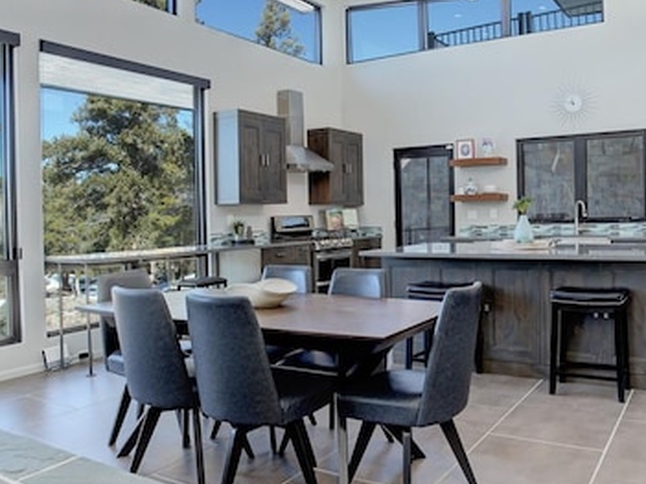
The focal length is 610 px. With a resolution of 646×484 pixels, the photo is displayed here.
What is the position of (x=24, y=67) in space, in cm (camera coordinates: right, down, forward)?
(-237, -141, 517)

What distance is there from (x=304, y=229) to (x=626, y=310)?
4.34 meters

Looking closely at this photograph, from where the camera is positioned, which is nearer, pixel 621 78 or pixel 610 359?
pixel 610 359

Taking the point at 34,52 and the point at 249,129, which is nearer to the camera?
the point at 34,52

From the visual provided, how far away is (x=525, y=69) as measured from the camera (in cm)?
730

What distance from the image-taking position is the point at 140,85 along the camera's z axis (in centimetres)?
617

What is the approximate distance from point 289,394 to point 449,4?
21.9 feet

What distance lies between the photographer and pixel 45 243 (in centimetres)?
538

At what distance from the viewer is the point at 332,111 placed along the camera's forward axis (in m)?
8.63

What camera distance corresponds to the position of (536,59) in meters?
7.21

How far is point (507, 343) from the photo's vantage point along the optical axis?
14.8ft

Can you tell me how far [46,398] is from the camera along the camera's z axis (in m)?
4.53

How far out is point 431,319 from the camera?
2.88 metres

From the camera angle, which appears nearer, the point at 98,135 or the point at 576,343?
the point at 576,343

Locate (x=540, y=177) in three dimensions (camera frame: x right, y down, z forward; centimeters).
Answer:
(270, -80, 726)

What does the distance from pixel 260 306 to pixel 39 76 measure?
3.27 metres

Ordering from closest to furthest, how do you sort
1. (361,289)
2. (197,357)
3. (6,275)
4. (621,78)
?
1. (197,357)
2. (361,289)
3. (6,275)
4. (621,78)

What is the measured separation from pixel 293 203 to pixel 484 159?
253 centimetres

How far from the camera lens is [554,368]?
4.00m

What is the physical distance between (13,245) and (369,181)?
15.6ft

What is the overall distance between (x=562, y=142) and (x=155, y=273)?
4879 millimetres

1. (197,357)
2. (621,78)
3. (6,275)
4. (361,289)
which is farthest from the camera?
(621,78)

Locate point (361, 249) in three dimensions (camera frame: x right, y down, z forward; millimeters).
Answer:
(543, 96, 8196)
